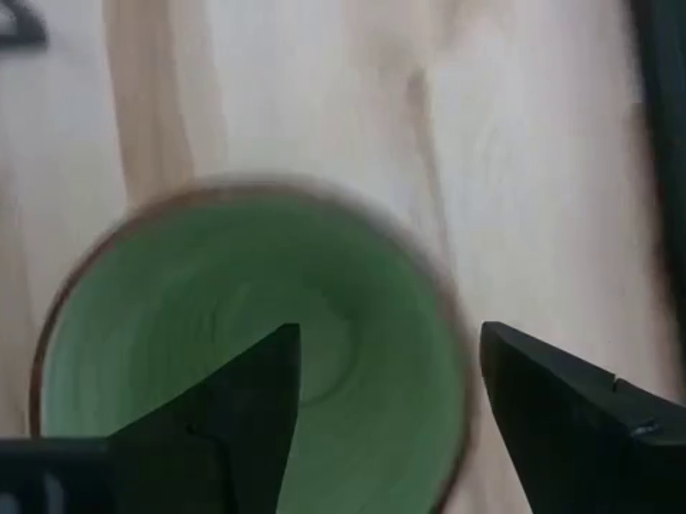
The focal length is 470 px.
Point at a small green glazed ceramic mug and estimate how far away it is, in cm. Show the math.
Location: (240, 259)
Edges: (67, 280), (469, 404)
Apparent size = √((469 - 67)² + (404 - 280)²) = 421 px
Physical size ≈ 17.7 cm
Distance = focal length · physical size / apparent size = 470 · 17.7 / 421 = 19.8 cm
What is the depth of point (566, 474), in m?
0.072
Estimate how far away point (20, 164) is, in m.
0.191
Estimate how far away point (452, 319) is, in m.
0.200
